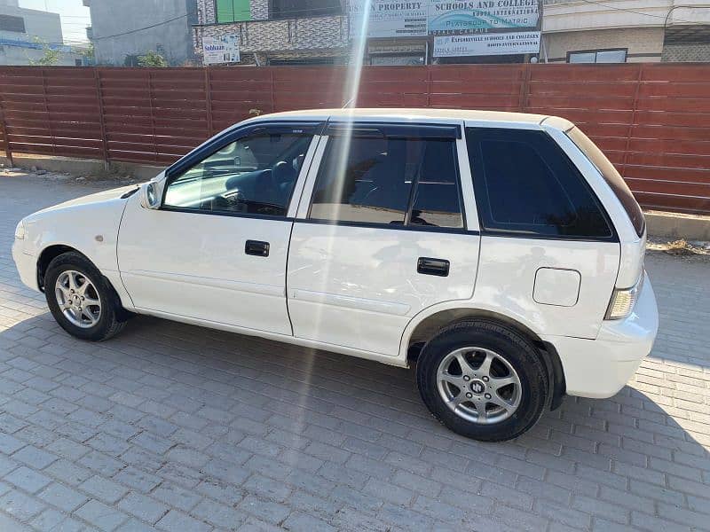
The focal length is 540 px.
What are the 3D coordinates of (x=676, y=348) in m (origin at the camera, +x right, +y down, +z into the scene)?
(2.63, 0.68, 4.44)

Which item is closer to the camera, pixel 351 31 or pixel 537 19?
pixel 537 19

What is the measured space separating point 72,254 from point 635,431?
4.08 metres

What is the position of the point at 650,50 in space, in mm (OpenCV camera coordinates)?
(9979, -7256, 18297)

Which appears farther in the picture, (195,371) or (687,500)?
(195,371)

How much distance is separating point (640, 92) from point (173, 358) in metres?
7.14

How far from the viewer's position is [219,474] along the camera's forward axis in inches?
112

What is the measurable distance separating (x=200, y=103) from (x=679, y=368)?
956 cm

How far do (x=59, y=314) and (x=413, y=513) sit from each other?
10.6 feet

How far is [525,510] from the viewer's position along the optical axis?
8.71 feet

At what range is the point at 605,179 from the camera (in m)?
2.95

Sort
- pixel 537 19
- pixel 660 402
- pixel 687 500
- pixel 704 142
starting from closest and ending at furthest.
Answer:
pixel 687 500
pixel 660 402
pixel 704 142
pixel 537 19

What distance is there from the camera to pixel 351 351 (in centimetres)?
341

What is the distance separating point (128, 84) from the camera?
11.4 metres

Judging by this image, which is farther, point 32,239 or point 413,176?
point 32,239

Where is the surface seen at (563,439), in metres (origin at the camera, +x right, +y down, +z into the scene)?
(1.24, 1.04, 3.24)

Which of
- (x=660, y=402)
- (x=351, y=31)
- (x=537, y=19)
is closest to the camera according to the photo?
(x=660, y=402)

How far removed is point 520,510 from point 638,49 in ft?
65.9

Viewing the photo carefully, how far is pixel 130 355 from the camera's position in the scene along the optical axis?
4.10 m

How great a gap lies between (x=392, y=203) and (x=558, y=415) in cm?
174

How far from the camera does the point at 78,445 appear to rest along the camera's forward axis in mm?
3021

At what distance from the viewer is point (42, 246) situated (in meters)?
4.18

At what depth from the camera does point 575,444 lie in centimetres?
320
